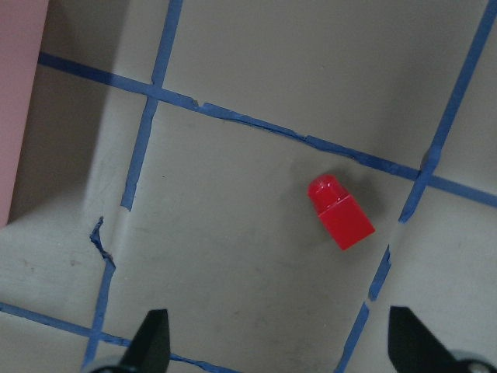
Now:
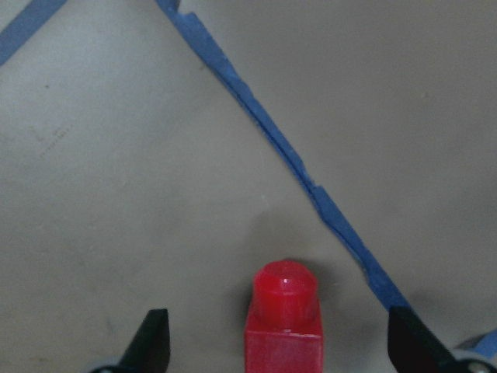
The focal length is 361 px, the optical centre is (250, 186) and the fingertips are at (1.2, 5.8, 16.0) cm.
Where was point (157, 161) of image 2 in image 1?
[231, 175]
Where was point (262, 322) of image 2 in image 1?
[322, 207]
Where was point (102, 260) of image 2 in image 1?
[235, 239]
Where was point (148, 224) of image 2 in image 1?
[245, 206]
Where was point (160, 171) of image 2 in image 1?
[235, 178]
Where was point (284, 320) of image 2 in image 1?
[330, 200]
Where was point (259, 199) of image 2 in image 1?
[286, 159]
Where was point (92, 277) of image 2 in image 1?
[235, 252]
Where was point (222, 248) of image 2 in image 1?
[285, 193]
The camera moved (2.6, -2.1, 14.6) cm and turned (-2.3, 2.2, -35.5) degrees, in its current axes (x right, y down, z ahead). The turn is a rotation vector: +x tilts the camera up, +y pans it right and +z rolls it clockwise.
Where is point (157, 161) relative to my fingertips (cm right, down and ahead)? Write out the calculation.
Match in image 1: (231, 175)
Lens distortion: small
Corrected for the turn = (231, 175) rotated by (2.3, -2.2, 35.5) degrees = (232, 148)
Shift in x = 232 - 157 = 75 px
Pixels from centre = 232 - 250 = -18 px
Depth = (focal length * move right - pixels from centre * move ahead) / shift = (361 * 2.6 - (-18) * 14.6) / 75 = (938.6 - (-262.8)) / 75 = 1201.4 / 75 = 16.0 cm
Right of the camera = (x - centre x) * depth / focal length = (157 - 250) * 16.0 / 361 = -4.1 cm
Down from the camera = (y - centre y) * depth / focal length = (161 - 186) * 16.0 / 361 = -1.1 cm
Offset = (right, down, depth) - fingertips = (-4.1, -1.1, 16.0) - (1.2, 5.8, 16.0) = (-5.3, -6.9, 0.0) cm
If I closed now, would that point be between the fingertips? no
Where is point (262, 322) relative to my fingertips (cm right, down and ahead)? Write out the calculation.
Match in image 1: (322, 207)
Lens distortion: small
Corrected for the turn = (322, 207) rotated by (2.3, -2.2, 35.5) degrees = (287, 227)
Shift in y = 227 - 322 = -95 px
Pixels from centre = 227 - 186 = 41 px
Depth = (focal length * move down - pixels from centre * move ahead) / shift = (361 * (-2.1) - 41 * 14.6) / (-95) = (-758.1 - 598.6) / (-95) = -1356.7 / (-95) = 14.3 cm
Right of the camera = (x - centre x) * depth / focal length = (262 - 250) * 14.3 / 361 = 0.5 cm
Down from the camera = (y - centre y) * depth / focal length = (322 - 186) * 14.3 / 361 = 5.4 cm
Offset = (right, down, depth) - fingertips = (0.5, 5.4, 14.3) - (1.2, 5.8, 16.0) = (-0.7, -0.4, -1.7) cm
If I closed now, would that point be between the fingertips? yes
